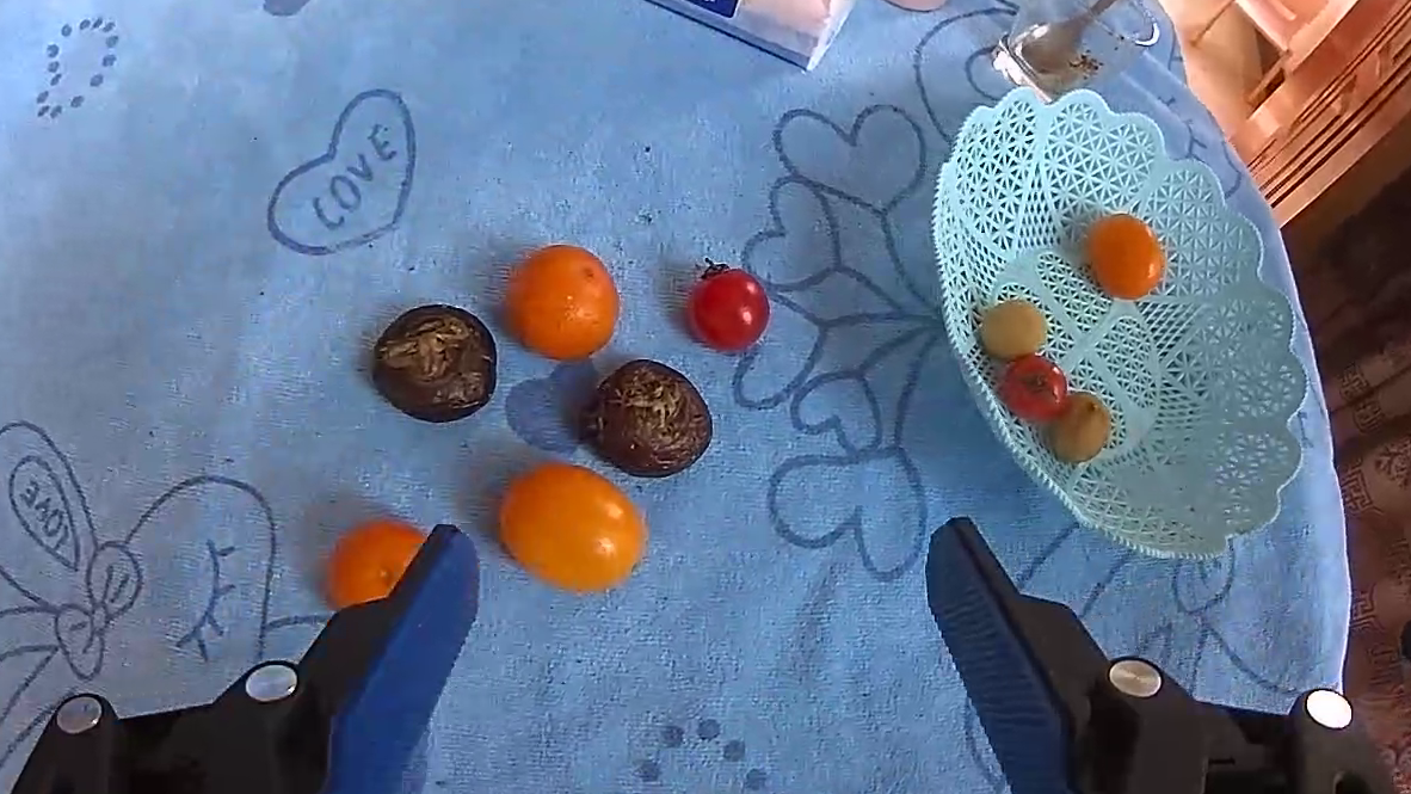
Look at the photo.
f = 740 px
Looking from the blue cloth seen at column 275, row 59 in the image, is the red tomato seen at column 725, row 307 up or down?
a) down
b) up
a) down

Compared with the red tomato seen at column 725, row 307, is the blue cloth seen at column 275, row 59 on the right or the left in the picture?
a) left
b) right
a) left

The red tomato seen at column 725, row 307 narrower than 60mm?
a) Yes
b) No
a) Yes

